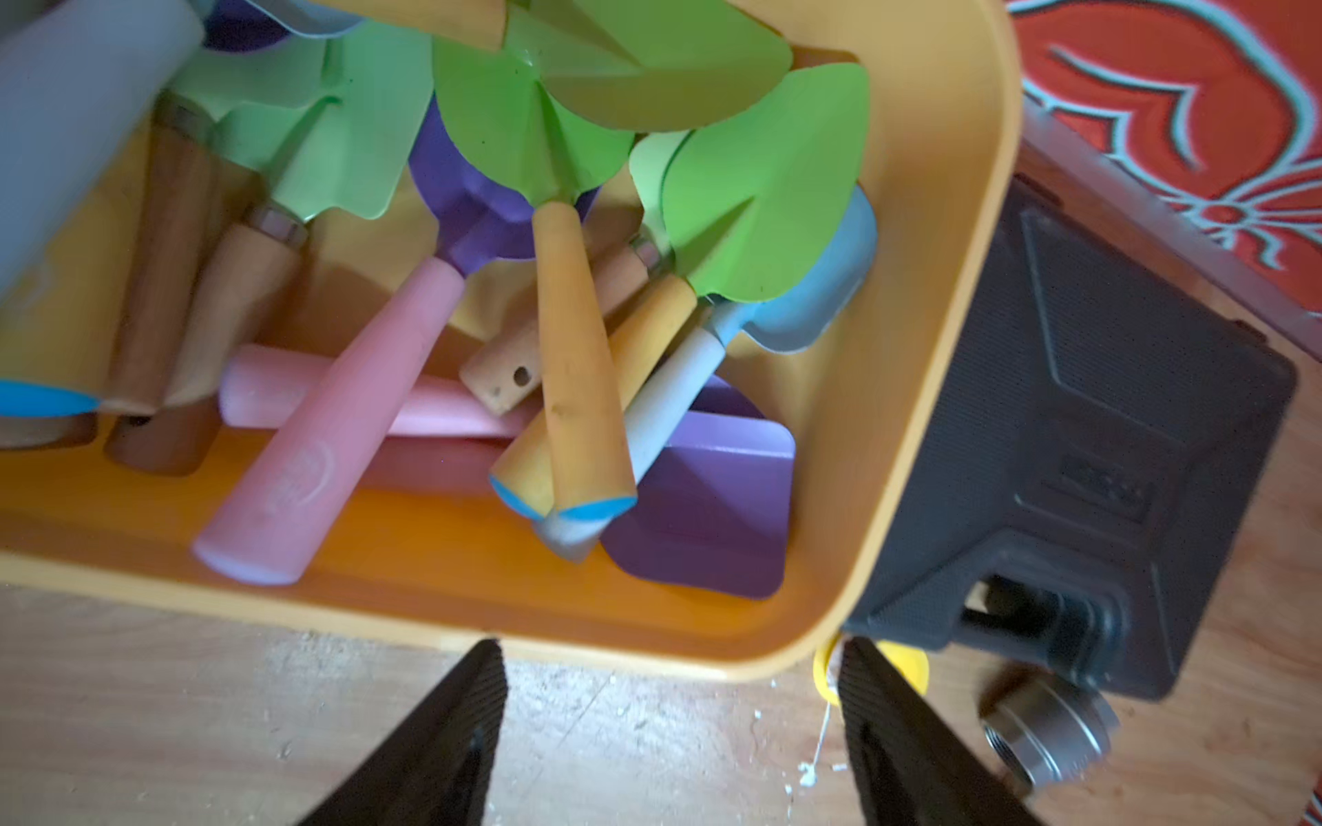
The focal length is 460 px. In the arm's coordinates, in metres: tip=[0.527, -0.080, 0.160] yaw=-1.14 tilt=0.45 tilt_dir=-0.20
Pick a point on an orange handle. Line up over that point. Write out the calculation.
Orange handle: at (502, 371)
Where the gripper would land: (607, 519)
Error right in the picture ≈ -0.035 m
Error up in the picture ≈ 0.053 m
Picture right, in the arm's axes = (cos(yaw), sin(yaw)) = (cos(-1.14), sin(-1.14)) = (0.418, -0.909)
Picture up, in the arm's axes = (-sin(yaw), cos(yaw)) = (0.909, 0.418)
Move = error right · picture right + error up · picture up = -0.035 · (0.418, -0.909) + 0.053 · (0.909, 0.418) = (0.034, 0.054) m
New position = tip + move = (0.527, -0.080) + (0.034, 0.054) = (0.561, -0.026) m
Distance to move = √(0.034² + 0.054²) = 0.064 m
Lined up to begin with (within 0.02 m)? 0.064 ≥ 0.02, so no
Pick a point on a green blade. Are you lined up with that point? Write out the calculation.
Green blade: at (764, 173)
Where the gripper would land: (607, 519)
Error right in the picture ≈ 0.073 m
Error up in the picture ≈ 0.129 m
Picture right, in the arm's axes = (cos(yaw), sin(yaw)) = (cos(-1.14), sin(-1.14)) = (0.418, -0.909)
Picture up, in the arm's axes = (-sin(yaw), cos(yaw)) = (0.909, 0.418)
Move = error right · picture right + error up · picture up = 0.073 · (0.418, -0.909) + 0.129 · (0.909, 0.418) = (0.148, -0.012) m
New position = tip + move = (0.527, -0.080) + (0.148, -0.012) = (0.675, -0.092) m
Distance to move = √(0.148² + (-0.012)²) = 0.148 m
Lined up (within 0.02 m)? 0.148 ≥ 0.02, so no
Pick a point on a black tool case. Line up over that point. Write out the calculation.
Black tool case: at (1113, 400)
Where the gripper would land: (607, 519)
Error right in the picture ≈ 0.221 m
Error up in the picture ≈ 0.038 m
Picture right, in the arm's axes = (cos(yaw), sin(yaw)) = (cos(-1.14), sin(-1.14)) = (0.418, -0.909)
Picture up, in the arm's axes = (-sin(yaw), cos(yaw)) = (0.909, 0.418)
Move = error right · picture right + error up · picture up = 0.221 · (0.418, -0.909) + 0.038 · (0.909, 0.418) = (0.127, -0.185) m
New position = tip + move = (0.527, -0.080) + (0.127, -0.185) = (0.654, -0.265) m
Distance to move = √(0.127² + (-0.185)²) = 0.224 m
Lined up to begin with (within 0.02 m)? 0.224 ≥ 0.02, so no
